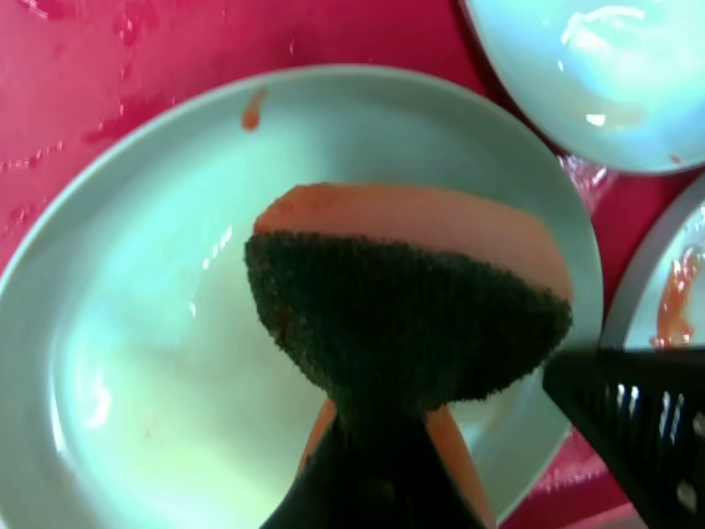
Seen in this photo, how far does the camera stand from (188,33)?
0.12 m

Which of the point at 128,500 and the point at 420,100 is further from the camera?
the point at 128,500

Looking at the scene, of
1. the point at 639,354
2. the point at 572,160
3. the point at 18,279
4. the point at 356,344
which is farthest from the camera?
the point at 572,160

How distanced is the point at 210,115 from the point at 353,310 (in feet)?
0.24

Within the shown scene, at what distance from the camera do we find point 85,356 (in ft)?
0.44

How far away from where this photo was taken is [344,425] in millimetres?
79

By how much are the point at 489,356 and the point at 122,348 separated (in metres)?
0.11

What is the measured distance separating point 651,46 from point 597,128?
0.110 feet

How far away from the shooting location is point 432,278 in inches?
2.63

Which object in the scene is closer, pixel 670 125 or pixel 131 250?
pixel 131 250

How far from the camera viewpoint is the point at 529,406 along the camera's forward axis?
7.19 inches

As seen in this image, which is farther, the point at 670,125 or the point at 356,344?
the point at 670,125

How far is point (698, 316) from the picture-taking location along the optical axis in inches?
8.27

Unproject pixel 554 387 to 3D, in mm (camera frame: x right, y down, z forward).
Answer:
(75, 46, 173)

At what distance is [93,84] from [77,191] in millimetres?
25

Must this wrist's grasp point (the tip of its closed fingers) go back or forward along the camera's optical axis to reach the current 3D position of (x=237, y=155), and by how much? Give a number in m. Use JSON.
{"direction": "forward", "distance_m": 0.030}

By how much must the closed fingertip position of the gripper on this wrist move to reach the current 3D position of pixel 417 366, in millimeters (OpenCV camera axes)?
(5, -19, -25)

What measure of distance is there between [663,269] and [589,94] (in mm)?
85

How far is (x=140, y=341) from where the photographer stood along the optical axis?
0.449 feet

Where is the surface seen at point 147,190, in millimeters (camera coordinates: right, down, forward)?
(-51, -19, 122)

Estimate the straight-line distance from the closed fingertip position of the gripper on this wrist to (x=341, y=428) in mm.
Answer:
17

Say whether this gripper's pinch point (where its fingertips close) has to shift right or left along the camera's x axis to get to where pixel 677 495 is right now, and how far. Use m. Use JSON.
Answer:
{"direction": "right", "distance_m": 0.087}

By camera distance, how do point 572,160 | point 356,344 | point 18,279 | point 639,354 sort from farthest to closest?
1. point 572,160
2. point 639,354
3. point 18,279
4. point 356,344

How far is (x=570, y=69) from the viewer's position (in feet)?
0.48

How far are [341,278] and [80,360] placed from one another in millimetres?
101

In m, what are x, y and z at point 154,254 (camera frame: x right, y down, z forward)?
(-0.052, -0.003, 0.130)

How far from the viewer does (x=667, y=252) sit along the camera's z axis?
18.4cm
